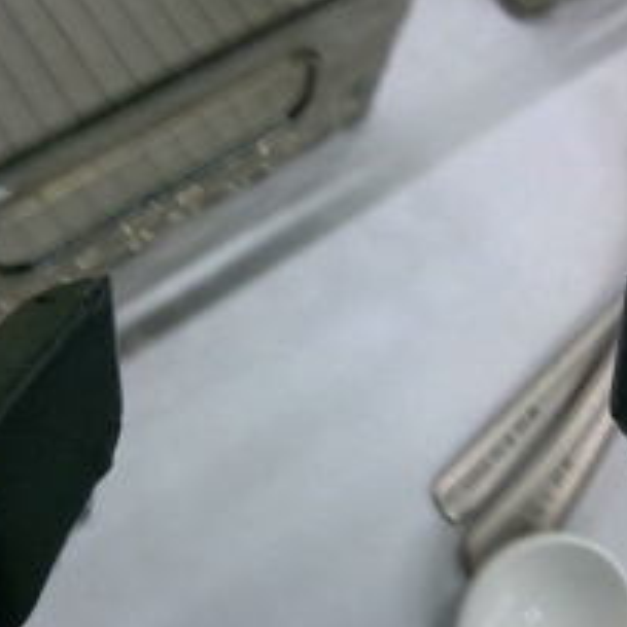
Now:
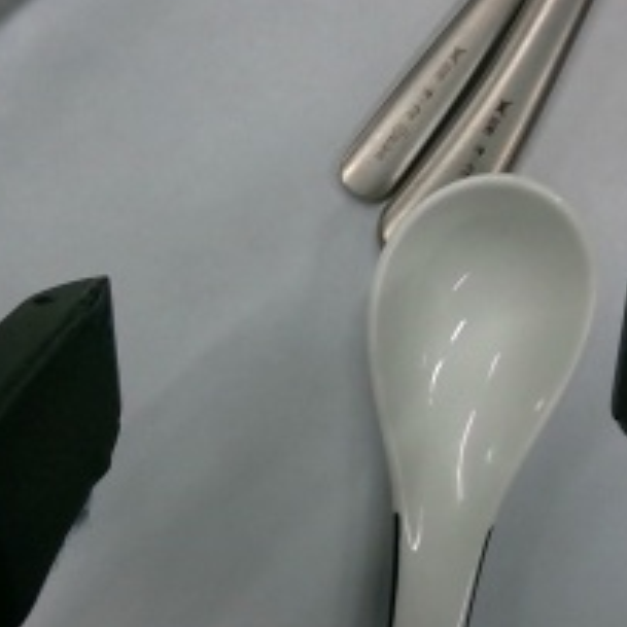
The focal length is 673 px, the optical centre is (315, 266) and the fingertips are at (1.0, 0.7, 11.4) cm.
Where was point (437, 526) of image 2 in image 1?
out of view
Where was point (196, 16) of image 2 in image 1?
[334, 345]
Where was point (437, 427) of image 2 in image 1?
out of view
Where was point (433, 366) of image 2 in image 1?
out of view
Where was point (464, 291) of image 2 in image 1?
[534, 622]
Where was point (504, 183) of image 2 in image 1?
[568, 542]
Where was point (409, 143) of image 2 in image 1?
[492, 479]
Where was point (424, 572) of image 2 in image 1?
out of view
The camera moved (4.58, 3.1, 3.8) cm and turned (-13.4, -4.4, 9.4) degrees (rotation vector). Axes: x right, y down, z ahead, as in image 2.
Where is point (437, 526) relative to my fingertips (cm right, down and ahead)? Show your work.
Match in image 1: out of view, so can't triangulate
Depth by eye ≈ 13.1 cm
Right of the camera = (x − centre x) × depth ÷ focal length = (437 − 315) × 13.1 ÷ 673 = 2.4 cm
Down from the camera = (y − centre y) × depth ÷ focal length = (526 − 266) × 13.1 ÷ 673 = 5.1 cm
From the fingertips = (right, down, depth) − fingertips = (2.4, 5.1, 13.1) − (1.0, 0.7, 11.4) = (1.4, 4.4, 1.7) cm
Between the fingers? no
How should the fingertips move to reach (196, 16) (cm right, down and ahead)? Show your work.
Match in image 1: (334, 345)
Lens distortion: small
Without the rotation = (334, 345) rotated by (13.4, 4.4, -9.4) degrees = (386, 179)
Parallax in x = 386 − 196 = 190 px
Pixels from centre = 386 − 315 = 71 px
Depth = (focal length × move right − pixels from centre × move ahead) ÷ parallax = (673 × 4.58 − 71 × 3.8) ÷ 190 = (3082.34 − 269.8) ÷ 190 = 2812.54 ÷ 190 = 14.8 cm
Right of the camera = (x − centre x) × depth ÷ focal length = (196 − 315) × 14.8 ÷ 673 = -2.6 cm
Down from the camera = (y − centre y) × depth ÷ focal length = (16 − 266) × 14.8 ÷ 673 = -5.5 cm
From the fingertips = (right, down, depth) − fingertips = (-2.6, -5.5, 14.8) − (1.0, 0.7, 11.4) = (-3.6, -6.2, 3.4) cm
Between the fingers? no
